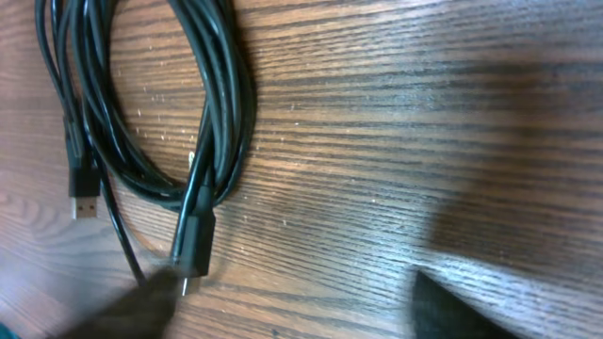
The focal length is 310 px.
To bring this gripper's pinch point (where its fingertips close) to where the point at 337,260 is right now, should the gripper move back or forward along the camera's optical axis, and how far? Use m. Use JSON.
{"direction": "forward", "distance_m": 0.032}

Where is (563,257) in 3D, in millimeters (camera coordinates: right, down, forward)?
(76, 26, 87)

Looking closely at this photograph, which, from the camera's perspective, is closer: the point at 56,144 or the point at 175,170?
the point at 175,170

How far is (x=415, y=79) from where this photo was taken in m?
0.09

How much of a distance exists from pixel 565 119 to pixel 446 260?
5.4cm

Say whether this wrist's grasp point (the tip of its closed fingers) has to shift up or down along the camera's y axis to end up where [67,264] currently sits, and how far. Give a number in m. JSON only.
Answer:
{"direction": "down", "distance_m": 0.054}

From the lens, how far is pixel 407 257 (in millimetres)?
111

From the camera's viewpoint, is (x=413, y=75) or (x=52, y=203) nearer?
(x=413, y=75)

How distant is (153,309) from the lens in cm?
7.4

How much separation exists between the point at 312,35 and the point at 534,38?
0.204 ft

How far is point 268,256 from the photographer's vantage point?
0.15m

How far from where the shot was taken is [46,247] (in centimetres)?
29.4

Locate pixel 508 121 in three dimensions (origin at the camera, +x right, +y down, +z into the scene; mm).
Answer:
(58, -13, 83)

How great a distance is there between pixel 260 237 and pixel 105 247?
0.510 feet

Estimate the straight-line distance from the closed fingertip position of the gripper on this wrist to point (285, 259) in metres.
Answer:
0.05

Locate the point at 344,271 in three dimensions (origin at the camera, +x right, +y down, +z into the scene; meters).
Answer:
(0.019, 0.043, 0.126)

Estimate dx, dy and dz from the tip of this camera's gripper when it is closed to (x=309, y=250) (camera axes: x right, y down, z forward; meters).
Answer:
(0.005, 0.001, 0.037)

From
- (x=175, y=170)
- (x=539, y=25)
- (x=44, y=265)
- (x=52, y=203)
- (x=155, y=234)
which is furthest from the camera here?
(x=44, y=265)

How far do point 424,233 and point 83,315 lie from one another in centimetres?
34.8

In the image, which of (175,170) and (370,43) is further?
(175,170)

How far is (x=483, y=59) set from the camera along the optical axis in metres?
0.08

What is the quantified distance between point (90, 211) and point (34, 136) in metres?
0.09

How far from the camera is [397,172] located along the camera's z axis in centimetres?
10.3

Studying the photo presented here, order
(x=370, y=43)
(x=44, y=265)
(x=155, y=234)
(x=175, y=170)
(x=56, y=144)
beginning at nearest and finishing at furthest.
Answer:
(x=370, y=43) < (x=175, y=170) < (x=155, y=234) < (x=56, y=144) < (x=44, y=265)

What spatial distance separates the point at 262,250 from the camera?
0.15m

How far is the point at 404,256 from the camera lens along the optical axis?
0.11 metres

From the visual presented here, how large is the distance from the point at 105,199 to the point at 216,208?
97 millimetres
